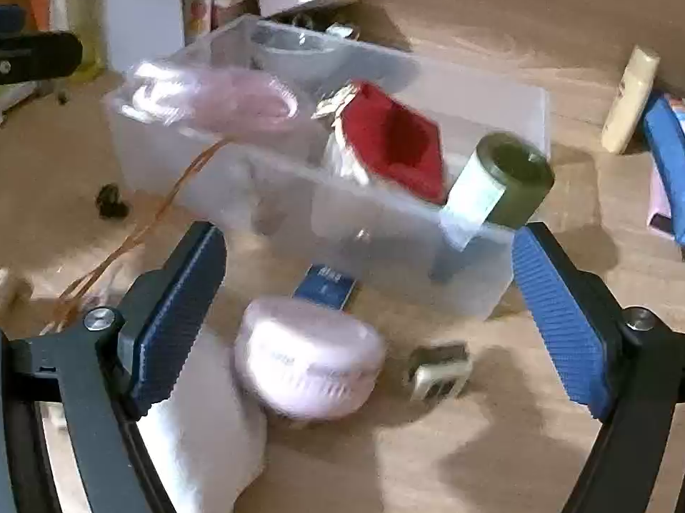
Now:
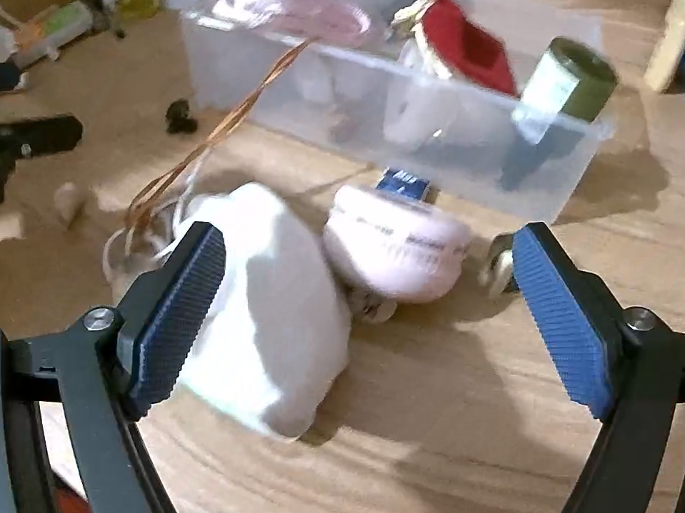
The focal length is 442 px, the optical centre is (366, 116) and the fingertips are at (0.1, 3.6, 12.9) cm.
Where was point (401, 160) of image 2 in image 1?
[326, 254]
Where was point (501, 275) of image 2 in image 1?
[419, 386]
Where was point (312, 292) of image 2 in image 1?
[225, 400]
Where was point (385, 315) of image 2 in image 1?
[300, 424]
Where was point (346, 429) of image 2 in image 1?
out of view
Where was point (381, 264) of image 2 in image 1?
[284, 390]
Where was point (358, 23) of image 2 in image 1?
[286, 106]
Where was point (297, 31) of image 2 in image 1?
[213, 128]
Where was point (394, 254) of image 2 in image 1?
[295, 382]
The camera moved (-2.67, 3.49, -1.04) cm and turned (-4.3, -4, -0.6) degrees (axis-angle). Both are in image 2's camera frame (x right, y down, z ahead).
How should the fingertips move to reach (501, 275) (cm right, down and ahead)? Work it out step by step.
Same point in image 1: (419, 386)
Lens distortion: too large to triangulate
Depth by eye ≈ 18.3 cm
Right of the camera ≈ 6.1 cm
Down from the camera ≈ 7.1 cm
Offset = (right, down, depth) - fingertips = (6.1, 7.1, 18.3) - (0.1, 3.6, 12.9) = (6.0, 3.5, 5.4) cm
Between the fingers? no
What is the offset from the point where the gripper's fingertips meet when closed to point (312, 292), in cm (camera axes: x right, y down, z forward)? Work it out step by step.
Same point in image 1: (225, 400)
Lens distortion: too large to triangulate
Depth by eye ≈ 14.5 cm
Right of the camera ≈ -1.9 cm
Down from the camera ≈ 6.2 cm
Offset = (right, down, depth) - fingertips = (-1.9, 6.2, 14.5) - (0.1, 3.6, 12.9) = (-2.0, 2.6, 1.6) cm
Between the fingers? no
